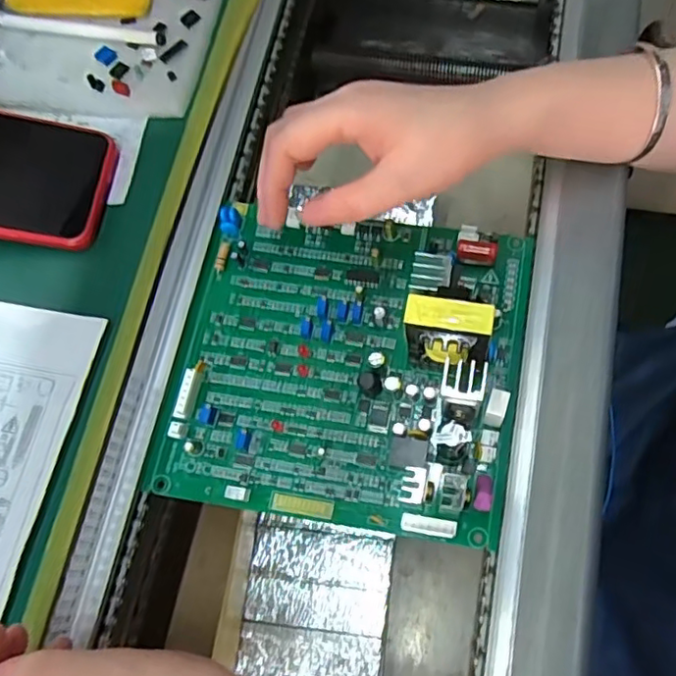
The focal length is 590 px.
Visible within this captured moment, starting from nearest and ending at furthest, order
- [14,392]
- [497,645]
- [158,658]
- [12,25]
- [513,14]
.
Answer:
[158,658]
[497,645]
[14,392]
[12,25]
[513,14]

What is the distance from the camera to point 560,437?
11.21 inches

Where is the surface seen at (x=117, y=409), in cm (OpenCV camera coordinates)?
(-11.3, 3.9, 32.4)

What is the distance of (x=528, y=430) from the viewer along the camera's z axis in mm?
292

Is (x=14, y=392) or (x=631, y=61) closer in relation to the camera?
(x=631, y=61)

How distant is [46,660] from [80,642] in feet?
0.257

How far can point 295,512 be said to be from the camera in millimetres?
306

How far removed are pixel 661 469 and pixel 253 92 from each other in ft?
1.186

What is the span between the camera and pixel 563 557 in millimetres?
261

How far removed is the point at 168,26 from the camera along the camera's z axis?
40.4 centimetres

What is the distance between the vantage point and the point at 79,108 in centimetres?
40.5

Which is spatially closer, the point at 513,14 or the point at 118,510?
the point at 118,510

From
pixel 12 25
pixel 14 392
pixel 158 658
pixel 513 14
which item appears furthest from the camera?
pixel 513 14

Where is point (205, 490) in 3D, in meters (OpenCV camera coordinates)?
(-0.068, 0.081, 0.319)

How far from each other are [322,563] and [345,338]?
157mm

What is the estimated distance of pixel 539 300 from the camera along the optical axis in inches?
12.39

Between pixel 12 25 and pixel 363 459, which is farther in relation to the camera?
pixel 12 25

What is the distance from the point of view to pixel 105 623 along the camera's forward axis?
30.6 cm

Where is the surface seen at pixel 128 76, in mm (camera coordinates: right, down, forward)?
(-127, -160, 399)

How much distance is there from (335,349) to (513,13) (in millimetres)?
378

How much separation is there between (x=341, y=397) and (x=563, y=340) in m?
0.122

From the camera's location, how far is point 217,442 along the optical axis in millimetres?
326

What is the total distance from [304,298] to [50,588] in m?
0.190
